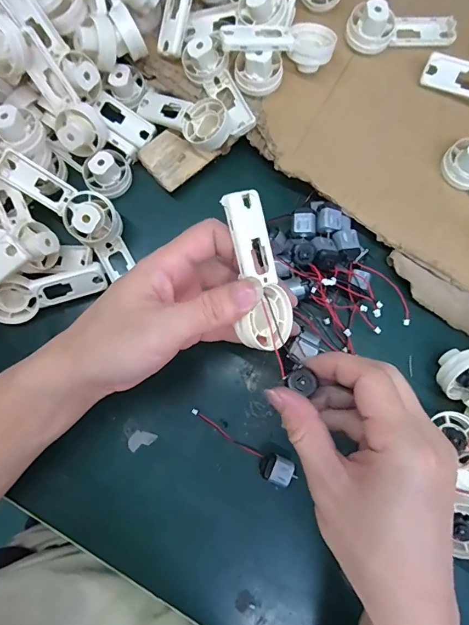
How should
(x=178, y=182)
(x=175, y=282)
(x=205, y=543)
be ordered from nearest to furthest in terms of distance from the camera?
(x=175, y=282), (x=205, y=543), (x=178, y=182)

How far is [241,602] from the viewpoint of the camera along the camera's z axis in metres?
0.30

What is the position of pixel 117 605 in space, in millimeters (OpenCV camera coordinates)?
(-88, 222, 311)

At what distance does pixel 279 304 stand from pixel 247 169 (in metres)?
0.15

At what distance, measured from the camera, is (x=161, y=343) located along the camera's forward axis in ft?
0.71

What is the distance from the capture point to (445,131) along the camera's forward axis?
345mm

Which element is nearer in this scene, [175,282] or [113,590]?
[175,282]

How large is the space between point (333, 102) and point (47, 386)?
0.32m

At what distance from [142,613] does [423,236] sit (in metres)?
0.37

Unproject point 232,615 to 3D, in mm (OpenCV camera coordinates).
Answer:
(-2, 224, 304)

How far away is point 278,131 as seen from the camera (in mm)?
345

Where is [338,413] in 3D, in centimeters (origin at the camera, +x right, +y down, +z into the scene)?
(6.4, 6.2, 25.2)

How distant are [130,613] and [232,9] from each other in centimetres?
49.7

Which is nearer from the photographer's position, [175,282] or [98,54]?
[175,282]

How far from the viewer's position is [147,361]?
8.61 inches

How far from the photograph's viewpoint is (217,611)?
12.06 inches

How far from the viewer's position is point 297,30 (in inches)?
13.27

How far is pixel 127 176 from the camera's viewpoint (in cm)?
35.7

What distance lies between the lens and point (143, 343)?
8.35 inches

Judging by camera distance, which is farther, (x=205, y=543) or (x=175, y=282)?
(x=205, y=543)

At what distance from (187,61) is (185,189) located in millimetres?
110

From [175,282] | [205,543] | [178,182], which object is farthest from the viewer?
[178,182]

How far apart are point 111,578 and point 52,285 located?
241mm
